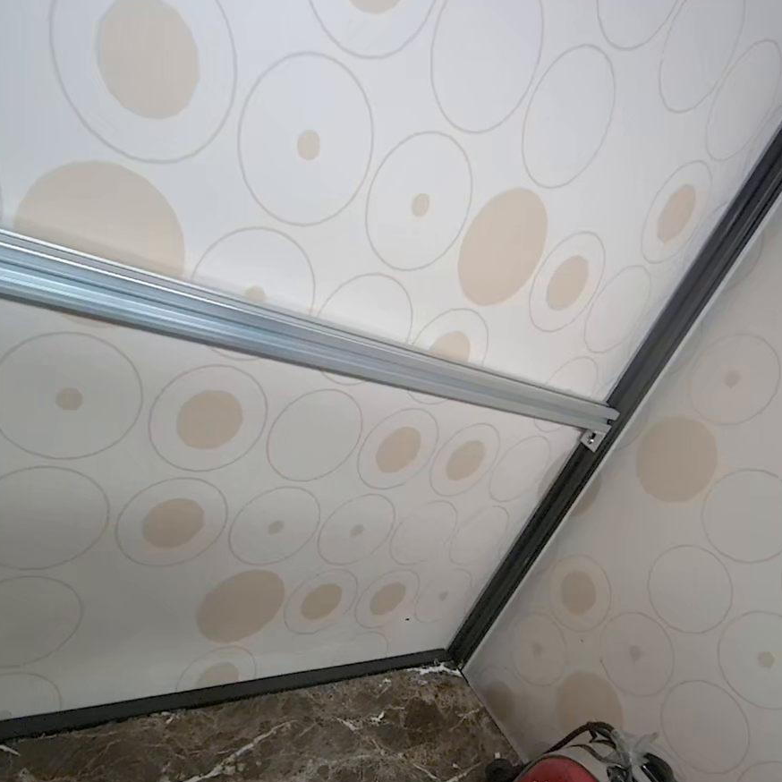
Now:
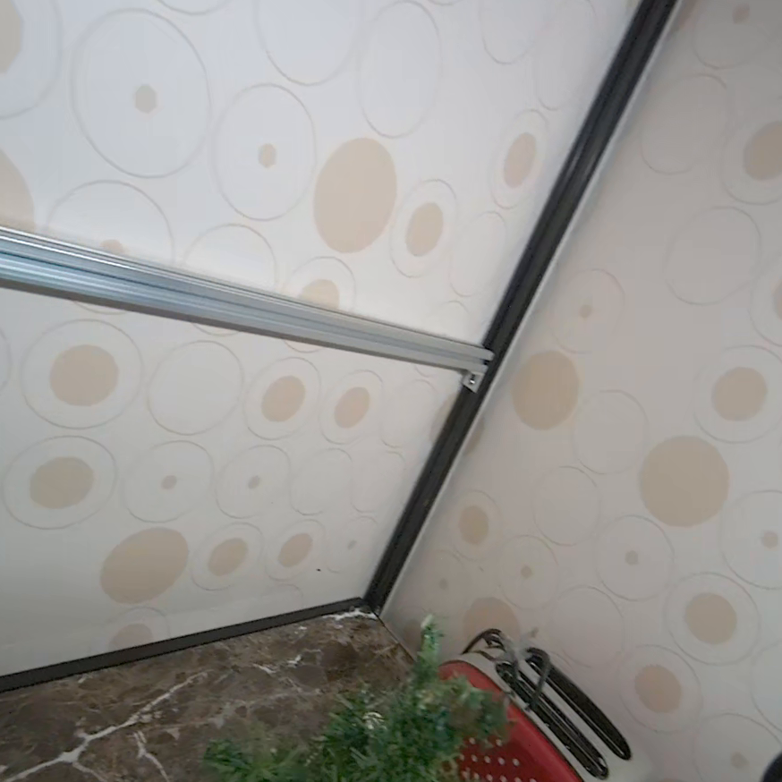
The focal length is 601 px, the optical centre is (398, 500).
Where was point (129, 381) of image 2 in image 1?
[251, 426]
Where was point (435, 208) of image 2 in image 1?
[581, 262]
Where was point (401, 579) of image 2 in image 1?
[489, 636]
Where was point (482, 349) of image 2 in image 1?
[607, 408]
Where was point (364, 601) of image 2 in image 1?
[448, 654]
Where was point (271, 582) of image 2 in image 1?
[359, 629]
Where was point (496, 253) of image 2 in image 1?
[635, 309]
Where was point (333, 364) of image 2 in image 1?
[453, 416]
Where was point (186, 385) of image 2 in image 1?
[306, 432]
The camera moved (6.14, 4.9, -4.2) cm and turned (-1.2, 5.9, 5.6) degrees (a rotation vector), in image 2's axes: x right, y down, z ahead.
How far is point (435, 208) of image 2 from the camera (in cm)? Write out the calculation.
Match in image 1: (581, 262)
Lens distortion: small, but non-square pixels can throw off triangulation
Depth by eye ≈ 70.1 cm
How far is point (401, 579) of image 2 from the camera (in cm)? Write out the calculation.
Match in image 1: (489, 636)
Lens distortion: small, but non-square pixels can throw off triangulation
Depth by eye ≈ 105.8 cm
